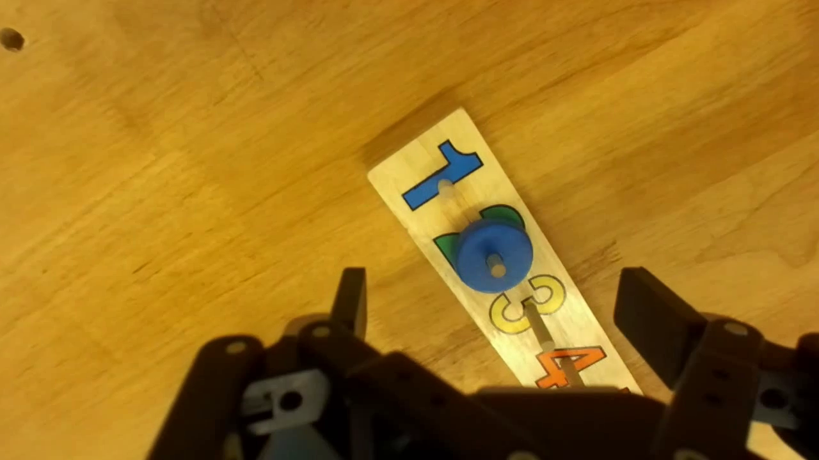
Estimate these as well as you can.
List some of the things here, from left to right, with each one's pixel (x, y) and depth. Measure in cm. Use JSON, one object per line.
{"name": "wooden number peg board", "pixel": [447, 179], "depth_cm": 21.8}
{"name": "blue wooden disc", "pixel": [482, 238], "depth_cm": 22.0}

